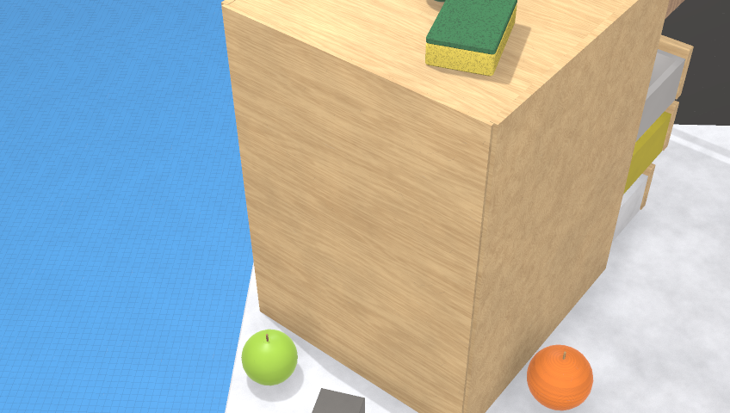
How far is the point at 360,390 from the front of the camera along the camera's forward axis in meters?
1.057

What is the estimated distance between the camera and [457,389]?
958 mm

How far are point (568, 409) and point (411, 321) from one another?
8.31 inches

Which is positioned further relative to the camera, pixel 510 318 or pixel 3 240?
pixel 3 240

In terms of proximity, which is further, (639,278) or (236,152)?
(236,152)

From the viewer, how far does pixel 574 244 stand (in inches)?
40.71

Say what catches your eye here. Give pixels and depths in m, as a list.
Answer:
- sponge (470, 34): 0.770 m

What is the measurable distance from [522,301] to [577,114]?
0.216 meters

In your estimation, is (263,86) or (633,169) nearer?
(263,86)

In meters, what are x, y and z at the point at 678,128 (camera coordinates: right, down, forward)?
(0.466, -0.116, 1.402)

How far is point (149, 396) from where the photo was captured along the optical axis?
1839 mm

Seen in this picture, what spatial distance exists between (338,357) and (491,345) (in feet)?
0.682

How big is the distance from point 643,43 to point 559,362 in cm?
34.1

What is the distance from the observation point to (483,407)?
101.9 cm

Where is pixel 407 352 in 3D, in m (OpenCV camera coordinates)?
(0.044, 0.151, 0.981)

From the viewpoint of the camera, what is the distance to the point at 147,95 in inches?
101.33

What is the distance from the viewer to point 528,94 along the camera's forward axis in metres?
0.754

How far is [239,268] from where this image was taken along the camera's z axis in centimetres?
209.0
